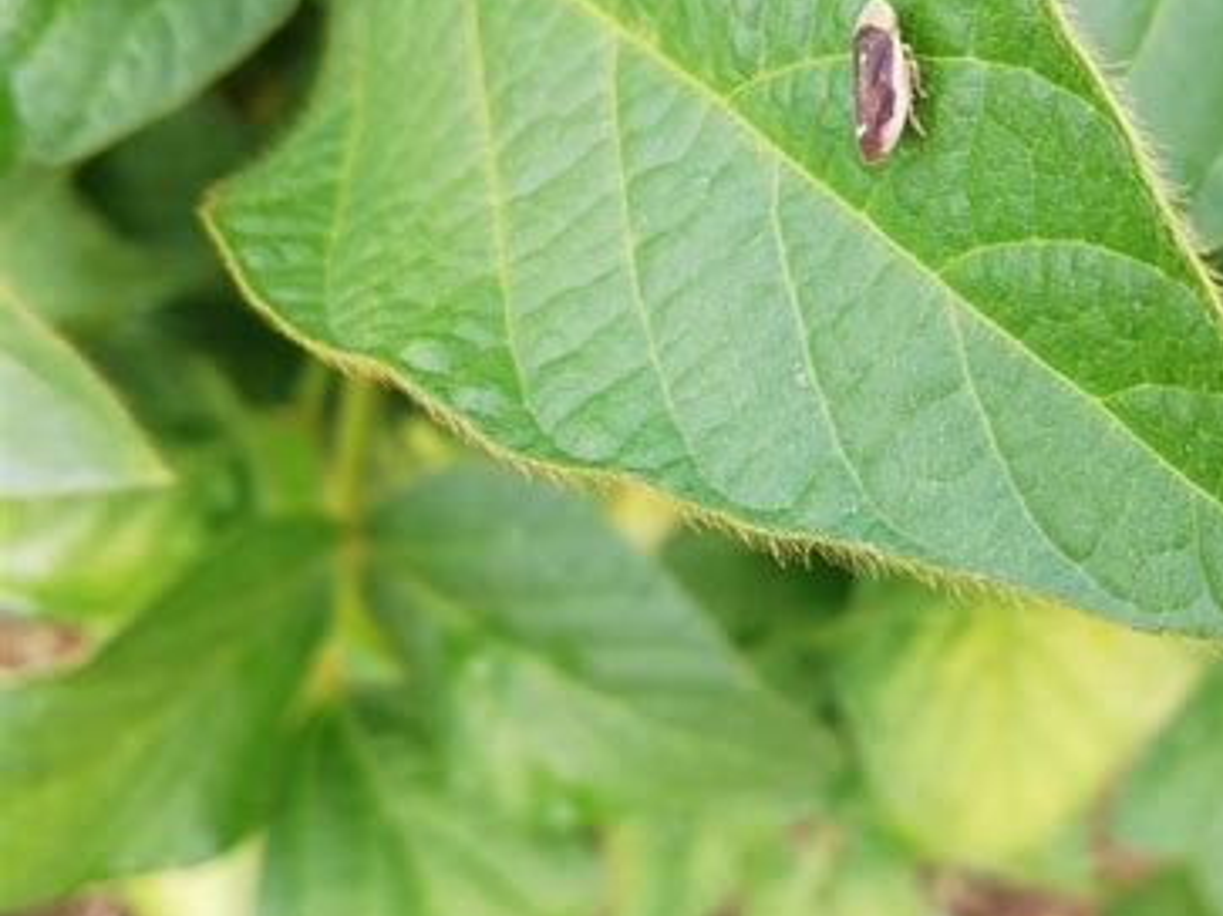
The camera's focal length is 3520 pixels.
### How far is the insect body @ (881, 82) from where the picture was taken?
23.7 centimetres

### Work out which of the large green leaf @ (712, 143) and the plant stem @ (348, 446) is closer to the camera.
The large green leaf

### Check: the spot at (608, 109) nearer than 20 centimetres to camera?
No

